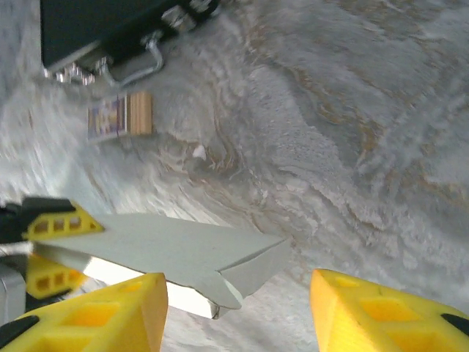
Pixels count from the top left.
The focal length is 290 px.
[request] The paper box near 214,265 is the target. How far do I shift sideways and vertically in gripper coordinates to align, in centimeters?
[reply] left by 1.4, down by 5.1
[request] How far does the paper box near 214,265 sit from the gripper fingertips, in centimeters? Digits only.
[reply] 8.3
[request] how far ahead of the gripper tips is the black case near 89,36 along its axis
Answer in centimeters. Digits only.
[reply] 37.4
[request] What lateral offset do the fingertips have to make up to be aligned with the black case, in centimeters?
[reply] left by 20.5
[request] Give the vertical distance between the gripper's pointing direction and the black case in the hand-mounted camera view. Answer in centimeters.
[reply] up by 8.0
